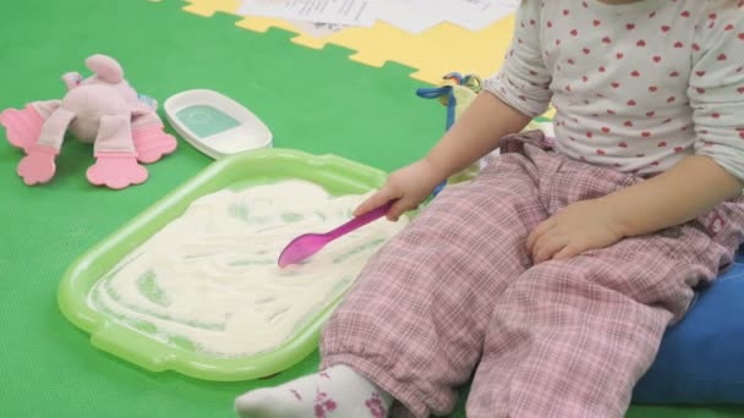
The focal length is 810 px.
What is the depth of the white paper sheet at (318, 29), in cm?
149.7
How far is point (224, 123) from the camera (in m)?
1.210
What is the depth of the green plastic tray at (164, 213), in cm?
91.4
